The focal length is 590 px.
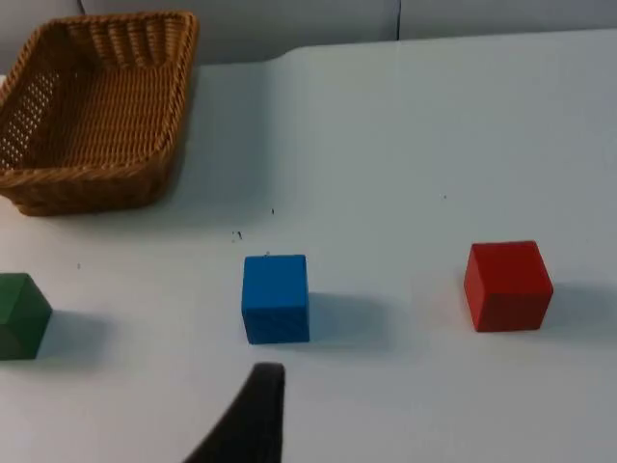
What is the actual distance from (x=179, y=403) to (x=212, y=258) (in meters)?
0.143

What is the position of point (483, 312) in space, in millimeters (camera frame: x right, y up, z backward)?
(131, -48, -441)

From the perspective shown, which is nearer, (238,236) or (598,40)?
(238,236)

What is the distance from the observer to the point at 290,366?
0.453 m

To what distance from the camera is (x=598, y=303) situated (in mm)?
473

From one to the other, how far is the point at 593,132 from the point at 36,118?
1.940ft

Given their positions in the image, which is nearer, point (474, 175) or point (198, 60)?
point (474, 175)

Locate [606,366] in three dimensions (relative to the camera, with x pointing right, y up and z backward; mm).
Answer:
(220, -86, -436)

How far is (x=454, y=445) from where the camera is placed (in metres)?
0.404

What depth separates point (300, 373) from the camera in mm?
448

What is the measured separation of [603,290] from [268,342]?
27.4 cm

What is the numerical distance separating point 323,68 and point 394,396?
451 mm

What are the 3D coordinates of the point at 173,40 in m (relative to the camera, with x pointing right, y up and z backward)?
(-0.163, 0.252, -0.717)

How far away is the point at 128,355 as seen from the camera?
1.539 ft

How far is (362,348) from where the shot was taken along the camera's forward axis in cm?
45.9

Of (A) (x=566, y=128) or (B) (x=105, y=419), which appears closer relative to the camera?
(B) (x=105, y=419)

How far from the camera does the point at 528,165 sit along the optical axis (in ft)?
1.927

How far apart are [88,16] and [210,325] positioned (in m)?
0.442

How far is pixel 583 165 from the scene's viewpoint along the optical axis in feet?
1.910

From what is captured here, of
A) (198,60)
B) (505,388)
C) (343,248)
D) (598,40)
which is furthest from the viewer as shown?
(198,60)

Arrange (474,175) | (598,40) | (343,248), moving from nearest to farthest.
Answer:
(343,248)
(474,175)
(598,40)

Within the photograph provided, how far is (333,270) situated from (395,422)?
148mm

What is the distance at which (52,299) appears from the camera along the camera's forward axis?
0.513 meters
